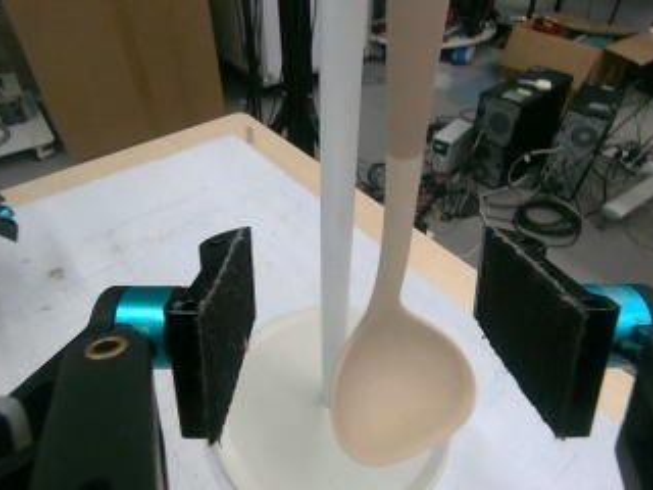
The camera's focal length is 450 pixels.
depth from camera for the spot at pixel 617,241 I'd estimate 153 cm.
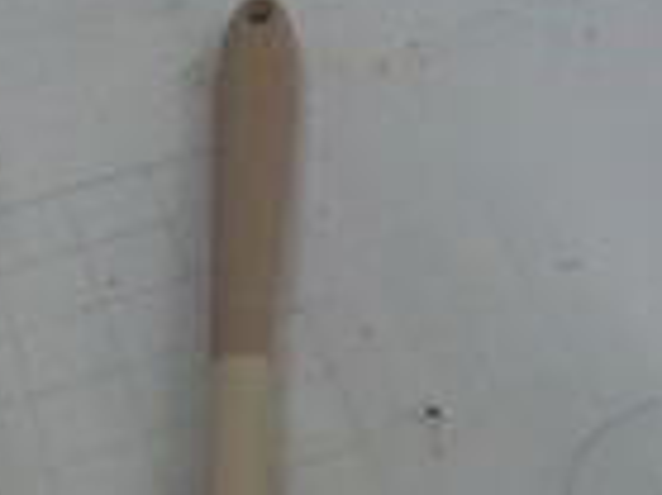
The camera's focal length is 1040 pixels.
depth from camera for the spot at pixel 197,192 I'd estimate 29 cm.
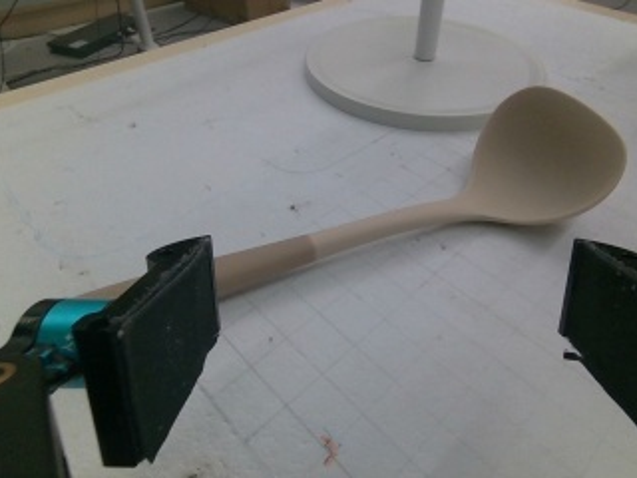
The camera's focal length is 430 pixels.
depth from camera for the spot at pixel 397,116 I'd estimate 32 cm.
